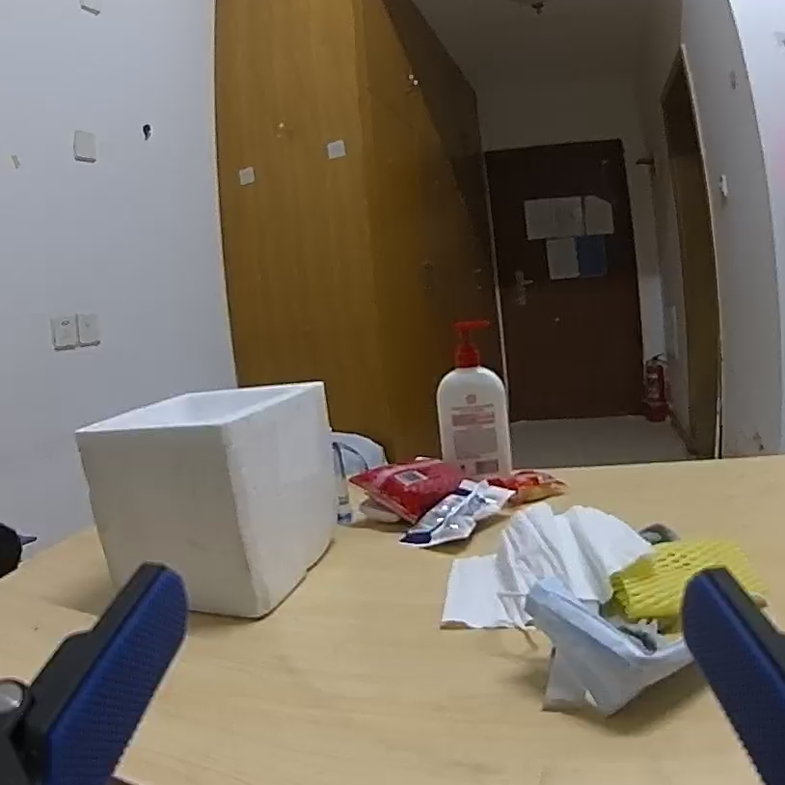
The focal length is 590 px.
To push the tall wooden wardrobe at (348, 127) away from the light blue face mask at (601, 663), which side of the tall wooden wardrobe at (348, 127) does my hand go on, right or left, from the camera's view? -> Right
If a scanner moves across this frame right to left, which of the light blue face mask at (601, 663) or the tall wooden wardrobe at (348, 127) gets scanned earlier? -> The light blue face mask
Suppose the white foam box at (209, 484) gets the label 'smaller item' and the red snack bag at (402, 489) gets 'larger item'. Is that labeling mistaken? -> Yes
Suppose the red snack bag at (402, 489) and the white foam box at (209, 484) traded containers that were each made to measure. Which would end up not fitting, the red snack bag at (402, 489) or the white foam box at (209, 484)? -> The white foam box
